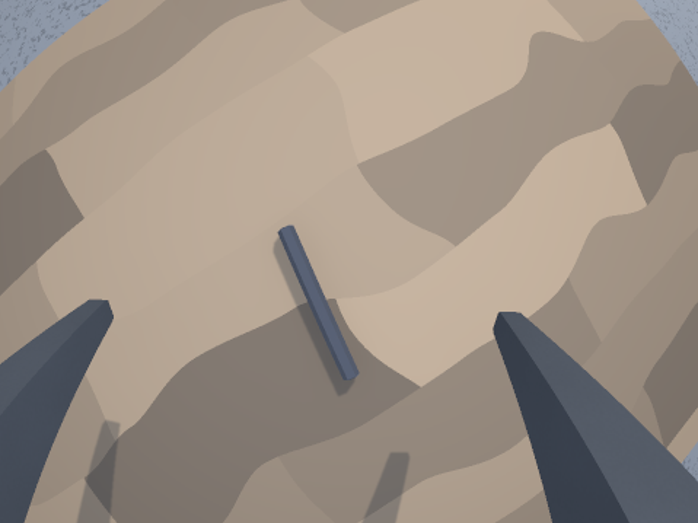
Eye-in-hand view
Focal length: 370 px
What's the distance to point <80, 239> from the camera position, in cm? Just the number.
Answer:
12.3
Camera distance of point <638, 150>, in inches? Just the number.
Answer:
5.6
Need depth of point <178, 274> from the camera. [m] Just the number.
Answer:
0.125
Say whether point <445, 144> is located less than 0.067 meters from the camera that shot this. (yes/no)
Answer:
No
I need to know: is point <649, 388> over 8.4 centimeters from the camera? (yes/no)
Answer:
Yes
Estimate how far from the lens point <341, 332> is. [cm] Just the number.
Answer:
12.7
